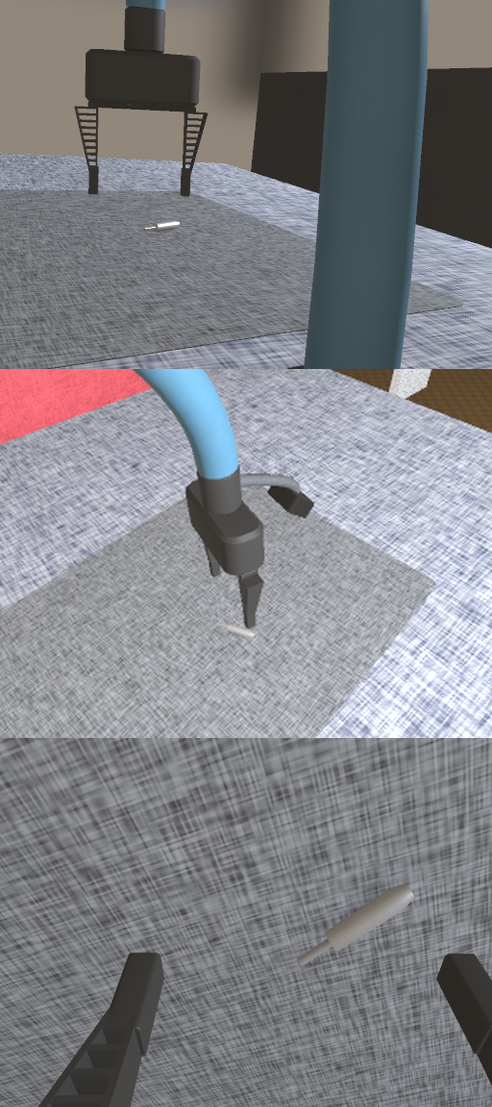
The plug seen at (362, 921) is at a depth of 0.169 m.
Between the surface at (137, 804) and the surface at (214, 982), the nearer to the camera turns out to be the surface at (137, 804).
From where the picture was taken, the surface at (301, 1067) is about 0.239 m away.
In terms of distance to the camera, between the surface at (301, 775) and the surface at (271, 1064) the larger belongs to the surface at (271, 1064).
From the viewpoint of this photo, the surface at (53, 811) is 0.149 m away.
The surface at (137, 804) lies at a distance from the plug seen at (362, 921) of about 0.097 m.
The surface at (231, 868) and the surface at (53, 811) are 0.065 m apart.
